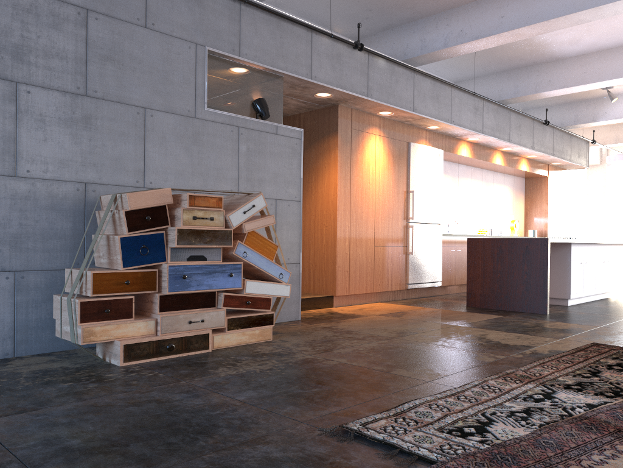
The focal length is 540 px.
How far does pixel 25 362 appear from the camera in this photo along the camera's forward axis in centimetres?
382

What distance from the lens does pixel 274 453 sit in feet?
7.34

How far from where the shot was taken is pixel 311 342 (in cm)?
469

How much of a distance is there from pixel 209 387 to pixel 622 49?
8.24 m

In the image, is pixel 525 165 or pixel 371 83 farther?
pixel 525 165

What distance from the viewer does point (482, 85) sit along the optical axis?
9.95 meters

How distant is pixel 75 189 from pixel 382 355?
276 centimetres

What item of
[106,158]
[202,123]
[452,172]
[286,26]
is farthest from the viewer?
[452,172]

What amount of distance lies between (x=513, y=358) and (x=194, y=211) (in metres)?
2.72

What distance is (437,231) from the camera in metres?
8.88

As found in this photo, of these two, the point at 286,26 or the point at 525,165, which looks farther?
the point at 525,165

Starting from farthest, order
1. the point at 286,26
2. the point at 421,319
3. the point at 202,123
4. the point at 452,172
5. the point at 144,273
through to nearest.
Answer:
the point at 452,172, the point at 421,319, the point at 286,26, the point at 202,123, the point at 144,273

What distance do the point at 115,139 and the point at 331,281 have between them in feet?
11.7

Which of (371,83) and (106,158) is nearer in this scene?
(106,158)

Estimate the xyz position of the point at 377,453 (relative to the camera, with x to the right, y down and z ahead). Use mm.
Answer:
(180, 864, 2243)

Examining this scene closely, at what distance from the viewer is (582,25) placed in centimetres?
760

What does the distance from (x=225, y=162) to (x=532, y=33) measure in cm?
414

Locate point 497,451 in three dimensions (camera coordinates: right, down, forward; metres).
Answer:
(0.66, 0.83, 2.18)

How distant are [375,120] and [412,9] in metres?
1.53

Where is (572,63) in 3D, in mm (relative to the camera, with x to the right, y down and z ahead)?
(3906, -2982, 8834)

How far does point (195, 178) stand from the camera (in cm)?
507

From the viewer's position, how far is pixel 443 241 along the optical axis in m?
9.13

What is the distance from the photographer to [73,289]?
377cm
